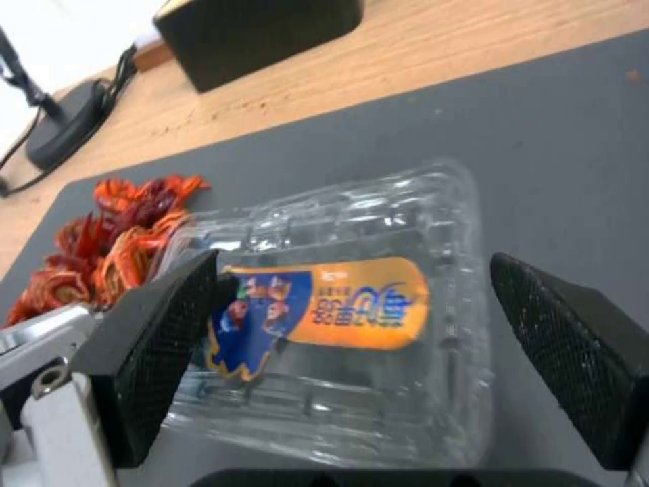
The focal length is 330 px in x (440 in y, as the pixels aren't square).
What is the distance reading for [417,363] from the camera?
0.538 feet

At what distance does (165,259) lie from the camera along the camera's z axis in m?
0.25

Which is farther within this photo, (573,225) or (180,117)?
(180,117)

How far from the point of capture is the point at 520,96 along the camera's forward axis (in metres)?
0.22

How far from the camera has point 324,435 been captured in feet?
0.54

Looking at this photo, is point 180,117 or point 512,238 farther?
point 180,117

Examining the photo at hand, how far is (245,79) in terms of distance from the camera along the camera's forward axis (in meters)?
0.39

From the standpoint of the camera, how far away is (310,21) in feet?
1.12

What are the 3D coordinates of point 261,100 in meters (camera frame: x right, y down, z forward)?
(-0.071, -0.121, 0.355)

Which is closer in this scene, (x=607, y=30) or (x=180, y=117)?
(x=607, y=30)

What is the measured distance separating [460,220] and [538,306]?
0.338 feet

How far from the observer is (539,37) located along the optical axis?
0.24 metres

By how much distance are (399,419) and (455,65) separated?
21.3cm

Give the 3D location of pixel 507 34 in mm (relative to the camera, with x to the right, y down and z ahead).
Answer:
(142, -126, 254)

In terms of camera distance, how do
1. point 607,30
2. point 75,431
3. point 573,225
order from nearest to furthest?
point 75,431 → point 573,225 → point 607,30

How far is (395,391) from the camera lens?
0.530 feet

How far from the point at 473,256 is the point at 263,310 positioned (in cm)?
11.8

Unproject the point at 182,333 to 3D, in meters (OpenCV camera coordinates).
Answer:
(-0.042, 0.019, 0.096)

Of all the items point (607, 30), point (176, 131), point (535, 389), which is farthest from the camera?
point (176, 131)

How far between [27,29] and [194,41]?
0.48 metres

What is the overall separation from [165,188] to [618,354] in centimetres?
31.3

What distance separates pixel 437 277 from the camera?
180mm

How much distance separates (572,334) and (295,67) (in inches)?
13.29
